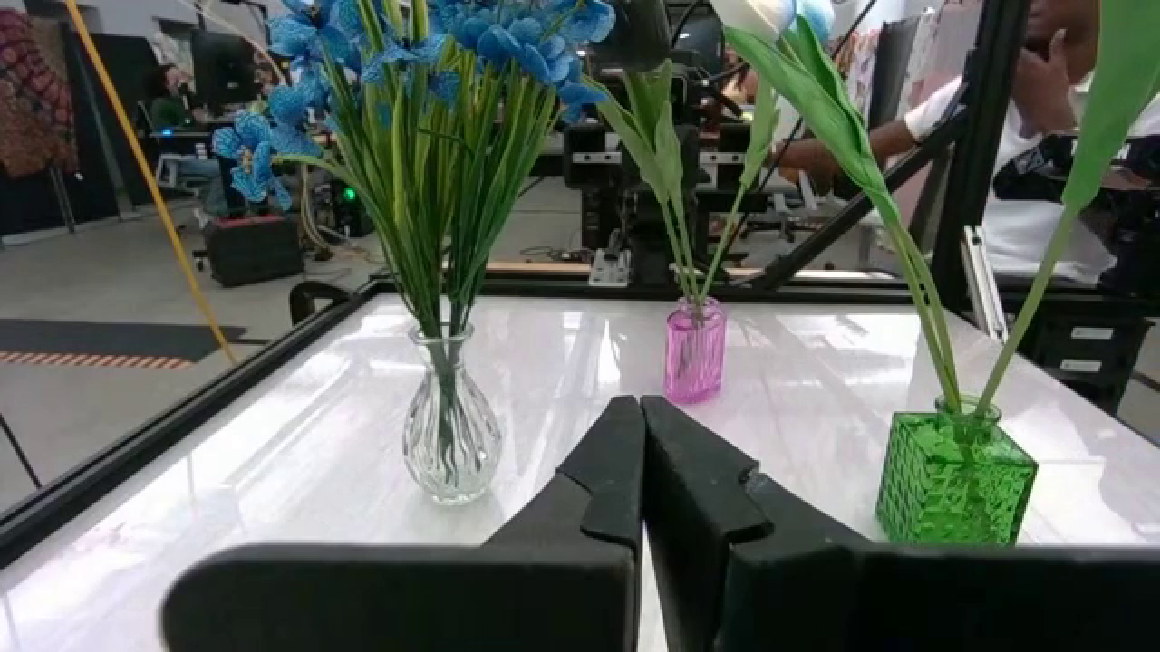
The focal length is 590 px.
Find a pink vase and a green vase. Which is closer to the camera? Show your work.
Pink vase: pixel (695, 346), depth ≈ 48.9 cm
Green vase: pixel (961, 471), depth ≈ 29.3 cm
Compare the depths: 29.3 < 48.9
Closer to the camera: green vase
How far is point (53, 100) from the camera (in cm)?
440.1
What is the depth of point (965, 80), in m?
0.649
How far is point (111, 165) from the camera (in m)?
4.820
